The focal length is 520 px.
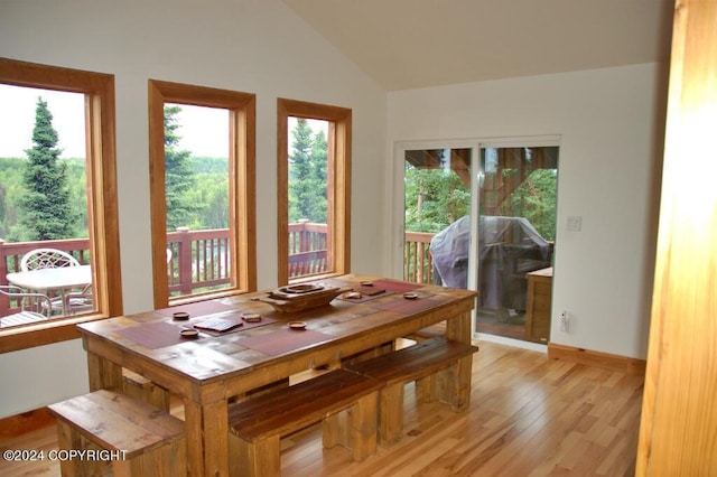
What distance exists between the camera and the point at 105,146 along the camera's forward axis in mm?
3289

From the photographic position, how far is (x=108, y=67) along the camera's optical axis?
10.7 feet

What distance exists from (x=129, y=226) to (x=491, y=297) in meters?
3.21

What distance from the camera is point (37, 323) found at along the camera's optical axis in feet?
10.5

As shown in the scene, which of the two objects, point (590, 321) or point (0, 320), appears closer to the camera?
point (0, 320)

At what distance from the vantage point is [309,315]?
2824mm

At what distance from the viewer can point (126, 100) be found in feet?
11.0

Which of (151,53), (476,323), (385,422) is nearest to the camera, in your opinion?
(385,422)

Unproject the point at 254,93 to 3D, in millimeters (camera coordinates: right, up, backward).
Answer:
(-811, 1135, -4105)

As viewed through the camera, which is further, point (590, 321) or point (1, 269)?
point (590, 321)

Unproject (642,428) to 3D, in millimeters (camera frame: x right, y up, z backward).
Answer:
(528, -353, -976)

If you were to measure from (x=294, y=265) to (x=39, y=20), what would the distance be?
2.60 m

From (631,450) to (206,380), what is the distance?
2.38 metres

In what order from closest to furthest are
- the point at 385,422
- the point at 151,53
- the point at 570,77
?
1. the point at 385,422
2. the point at 151,53
3. the point at 570,77

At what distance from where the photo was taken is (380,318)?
2797mm

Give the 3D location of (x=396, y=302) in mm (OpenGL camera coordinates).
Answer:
(225, -386, -3141)

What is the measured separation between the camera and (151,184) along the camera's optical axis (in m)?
3.53

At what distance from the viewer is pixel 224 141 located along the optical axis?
407cm

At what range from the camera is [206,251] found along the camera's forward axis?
13.3 feet

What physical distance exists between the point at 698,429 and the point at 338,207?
4228 mm

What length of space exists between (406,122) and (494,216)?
4.30ft

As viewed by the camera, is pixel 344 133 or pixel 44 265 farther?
pixel 344 133

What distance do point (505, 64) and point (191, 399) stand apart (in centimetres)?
361
